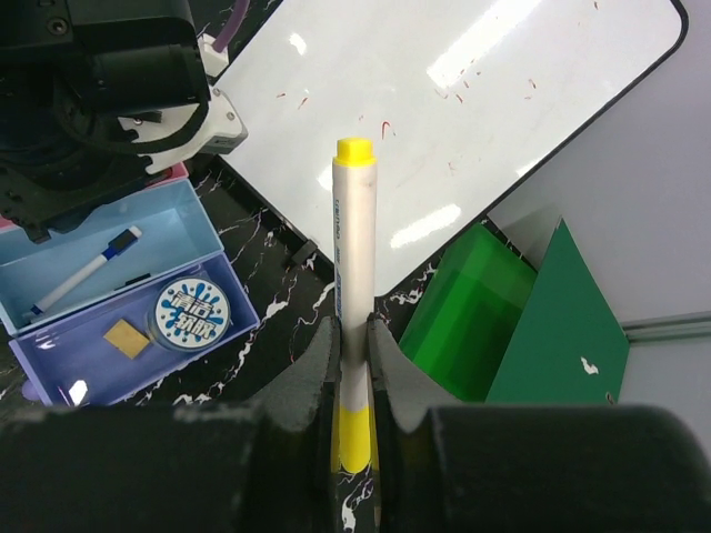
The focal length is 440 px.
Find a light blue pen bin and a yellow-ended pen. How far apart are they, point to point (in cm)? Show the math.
Light blue pen bin: at (179, 238), depth ≈ 44.1 cm
Yellow-ended pen: at (353, 163), depth ≈ 12.0 cm
Offset in the image plane ≈ 18.2 cm
Depth offset = 44.1 − 12.0 = 32.1 cm
Distance = √(offset in the image plane² + depth offset²) = √(18.2² + 32.1²) = 36.9 cm
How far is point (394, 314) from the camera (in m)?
0.557
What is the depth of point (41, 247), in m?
0.372
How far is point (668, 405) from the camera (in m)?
0.576
